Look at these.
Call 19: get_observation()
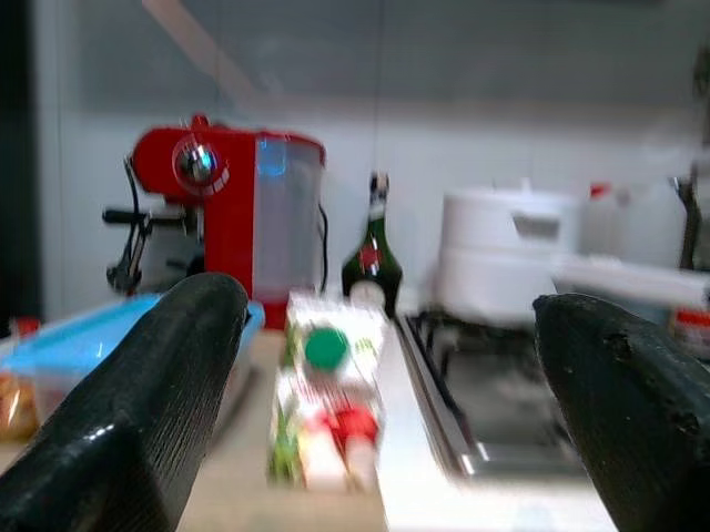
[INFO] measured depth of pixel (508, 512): 11.2 inches.
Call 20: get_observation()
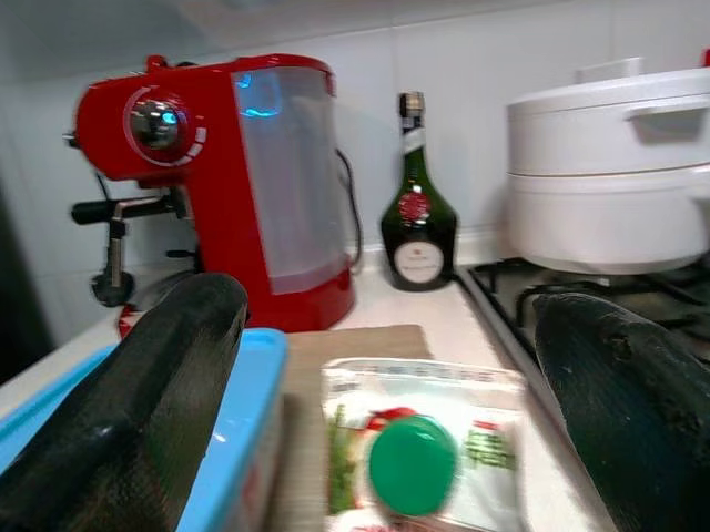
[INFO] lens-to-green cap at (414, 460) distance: 5.9 inches.
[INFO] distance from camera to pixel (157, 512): 2.6 inches.
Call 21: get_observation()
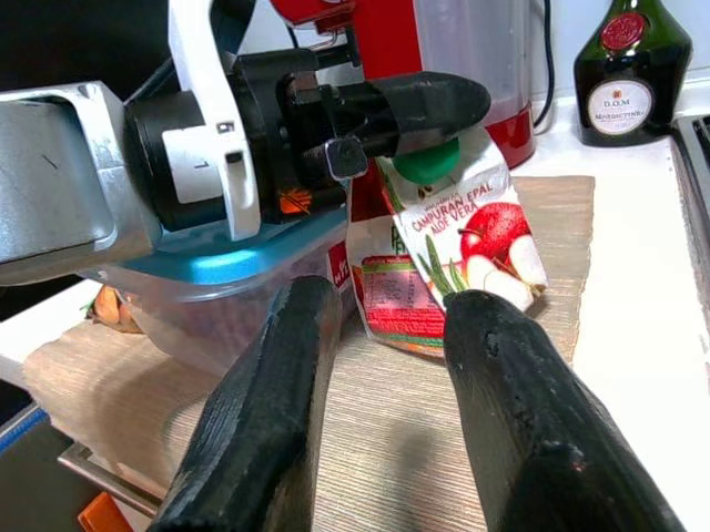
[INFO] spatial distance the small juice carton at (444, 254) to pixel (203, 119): 4.5 inches.
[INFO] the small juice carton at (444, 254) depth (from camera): 7.9 inches.
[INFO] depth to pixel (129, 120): 5.5 inches.
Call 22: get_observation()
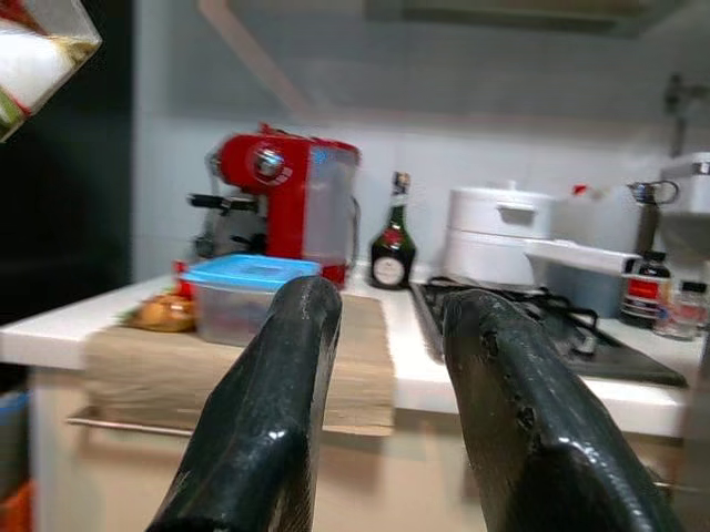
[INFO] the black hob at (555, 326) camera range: 26.2 inches.
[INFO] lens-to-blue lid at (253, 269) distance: 20.7 inches.
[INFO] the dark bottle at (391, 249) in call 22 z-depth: 36.1 inches.
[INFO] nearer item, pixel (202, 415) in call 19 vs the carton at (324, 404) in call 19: Pixel (202, 415) in call 19.
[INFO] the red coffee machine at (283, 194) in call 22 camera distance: 32.3 inches.
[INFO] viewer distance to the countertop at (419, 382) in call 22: 18.1 inches.
